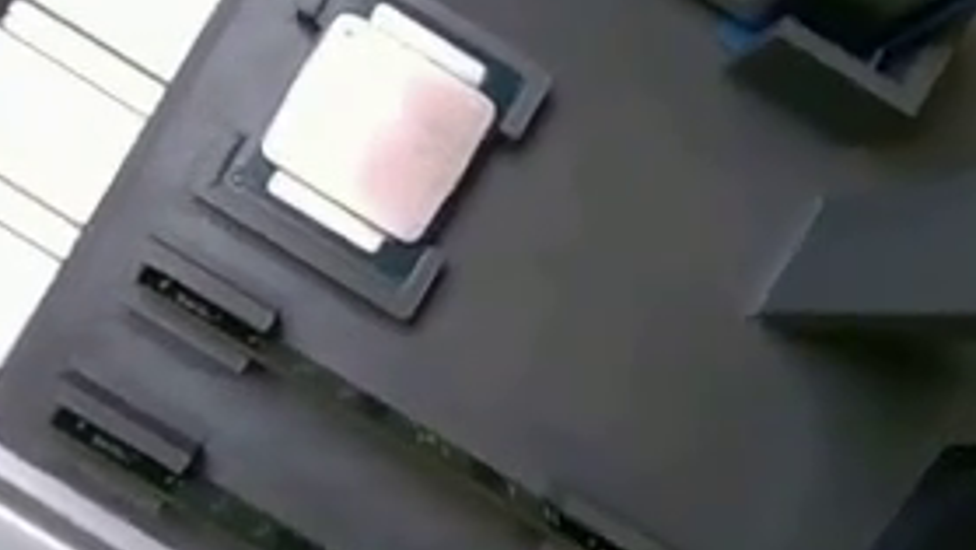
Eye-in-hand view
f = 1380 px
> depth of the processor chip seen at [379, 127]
It's roughly 30.4 centimetres from the lens.
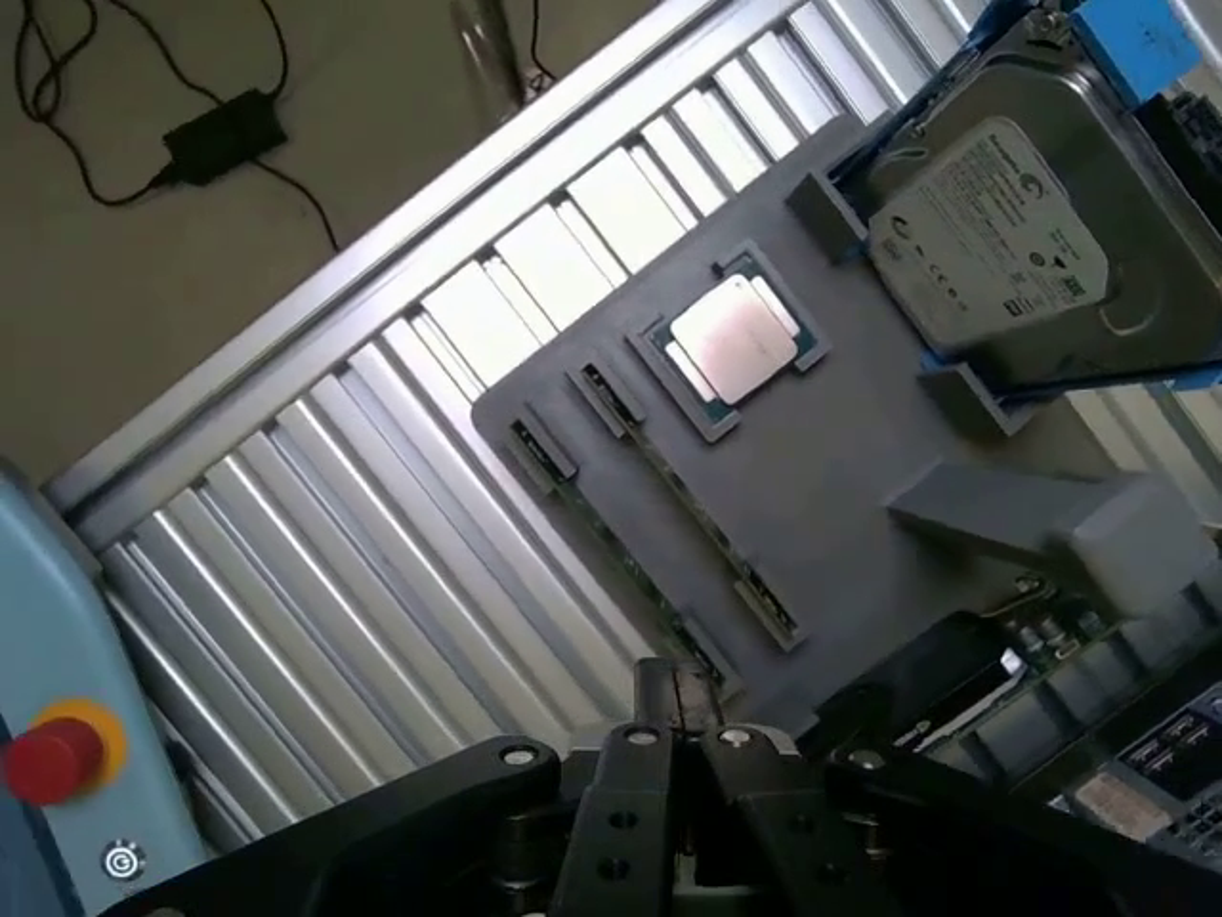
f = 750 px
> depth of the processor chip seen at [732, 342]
It's roughly 30.4 centimetres from the lens.
